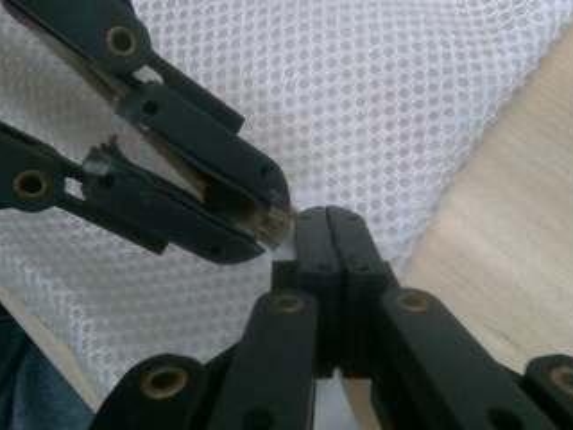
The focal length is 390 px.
**Question:** Depth to the spot at (498, 233), please.
**Answer:** The image puts the spot at (498, 233) at a depth of 10.8 cm.

**Question:** How far off is the spot at (539, 232) from whoever took this picture?
**Answer:** Looking through the camera, the spot at (539, 232) is about 10.6 cm away.

**Question:** What's the distance to the spot at (452, 181) from the camera position?
**Answer:** The spot at (452, 181) has a depth from the camera of 10.1 cm.

**Question:** What is the distance between the camera and the spot at (502, 129)?
**Answer:** Along the camera's viewing axis, the spot at (502, 129) is 11.1 cm out.

**Question:** what depth is the spot at (29, 180) at
**Answer:** Relative to the camera, the spot at (29, 180) sits at a depth of 6.8 cm.

**Question:** I'm trying to figure out if the spot at (138, 267) or the spot at (296, 321) is closer to the camera. Which?
**Answer:** Between the spot at (296, 321) and the spot at (138, 267), the nearer to the camera turns out to be the spot at (296, 321).

